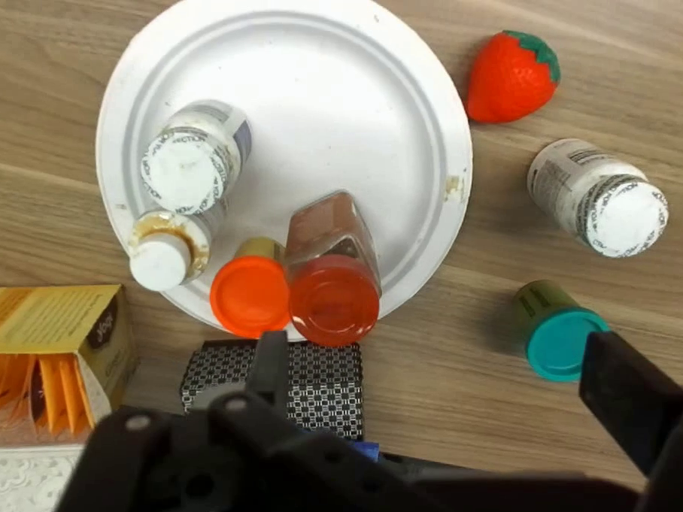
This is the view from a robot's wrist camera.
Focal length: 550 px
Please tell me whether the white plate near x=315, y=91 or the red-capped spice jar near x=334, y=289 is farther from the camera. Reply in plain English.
Of the white plate near x=315, y=91 and the red-capped spice jar near x=334, y=289, the more distant from the viewpoint is the white plate.
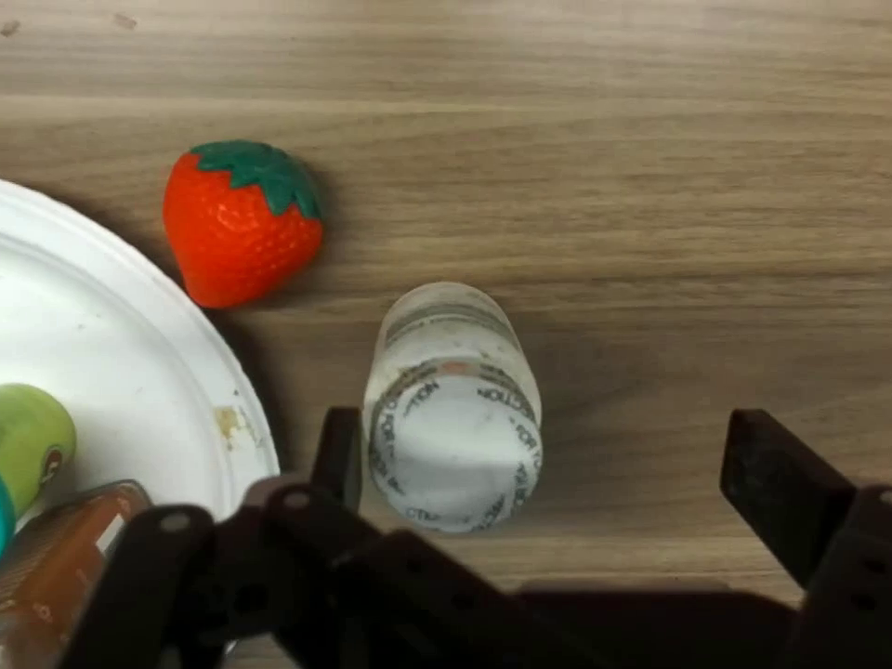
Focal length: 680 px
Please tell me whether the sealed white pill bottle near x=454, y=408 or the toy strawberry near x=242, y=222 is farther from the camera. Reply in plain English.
Of the sealed white pill bottle near x=454, y=408 and the toy strawberry near x=242, y=222, the more distant from the viewpoint is the toy strawberry.
